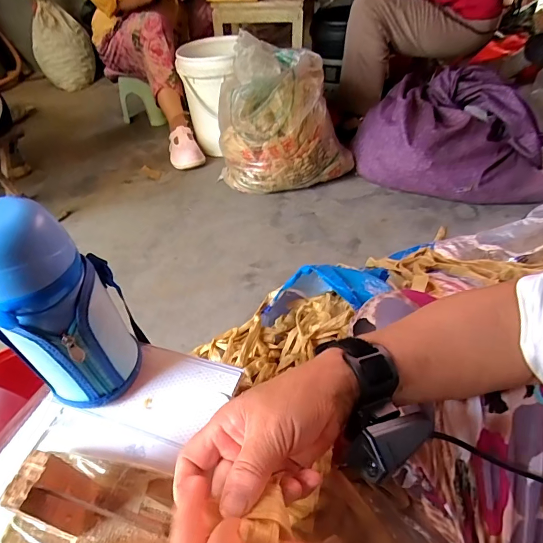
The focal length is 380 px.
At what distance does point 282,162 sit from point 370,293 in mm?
705

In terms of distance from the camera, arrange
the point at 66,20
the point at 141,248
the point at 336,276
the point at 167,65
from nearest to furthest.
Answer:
the point at 336,276, the point at 141,248, the point at 167,65, the point at 66,20

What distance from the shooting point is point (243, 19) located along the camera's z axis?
156.0cm

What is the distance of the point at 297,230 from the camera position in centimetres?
118.6

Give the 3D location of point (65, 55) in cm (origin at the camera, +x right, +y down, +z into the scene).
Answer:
(-122.5, -126.9, 227.8)

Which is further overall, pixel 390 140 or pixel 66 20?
pixel 66 20

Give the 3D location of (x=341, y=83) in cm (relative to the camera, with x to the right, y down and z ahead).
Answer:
(28.3, -77.2, 166.9)

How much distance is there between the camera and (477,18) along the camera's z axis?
1.446 metres

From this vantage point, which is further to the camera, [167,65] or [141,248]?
[167,65]

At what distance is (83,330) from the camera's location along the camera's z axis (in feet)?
1.014

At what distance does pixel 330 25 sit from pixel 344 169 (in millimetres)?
660

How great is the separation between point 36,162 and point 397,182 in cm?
147.2

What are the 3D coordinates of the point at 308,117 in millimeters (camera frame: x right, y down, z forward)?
(108, -465, 1213)

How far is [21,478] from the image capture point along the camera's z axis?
0.233 m

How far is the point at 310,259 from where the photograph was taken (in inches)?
42.78

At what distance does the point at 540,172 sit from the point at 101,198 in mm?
1479

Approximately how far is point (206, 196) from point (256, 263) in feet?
1.523

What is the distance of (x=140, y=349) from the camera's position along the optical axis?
41.1cm

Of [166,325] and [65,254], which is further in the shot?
[166,325]

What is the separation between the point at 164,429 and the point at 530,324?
321mm

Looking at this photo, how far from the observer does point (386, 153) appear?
49.18 inches

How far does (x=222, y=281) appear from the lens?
3.453ft

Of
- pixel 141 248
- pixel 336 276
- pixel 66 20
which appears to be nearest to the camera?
pixel 336 276
